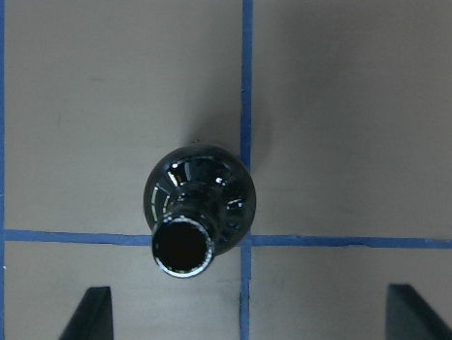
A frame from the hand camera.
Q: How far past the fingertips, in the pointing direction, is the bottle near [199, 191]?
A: About 9.5 centimetres
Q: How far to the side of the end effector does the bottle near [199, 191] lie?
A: Left by 1.9 centimetres
